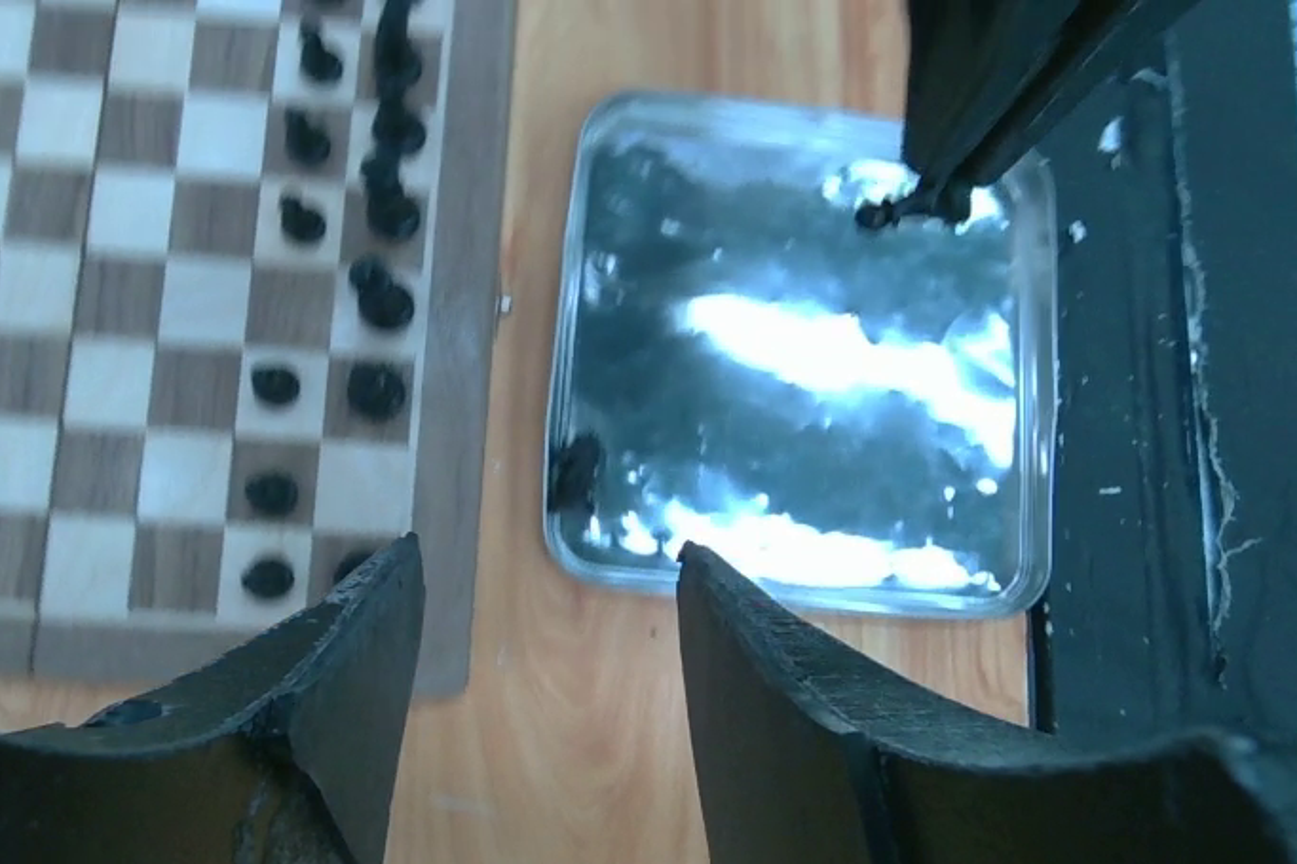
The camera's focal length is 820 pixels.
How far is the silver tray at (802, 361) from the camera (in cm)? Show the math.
Actual size ≈ 19.4 cm
Opposite edges: (557, 335), (1053, 378)
Size in pixels = √((1053 − 557)² + (378 − 335)²) = 498 px
Depth = focal length × actual size / size in pixels = 820 × 19.4 / 498 = 31.9 cm
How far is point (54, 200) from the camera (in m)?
0.287
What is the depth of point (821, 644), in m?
0.098
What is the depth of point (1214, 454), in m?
0.313
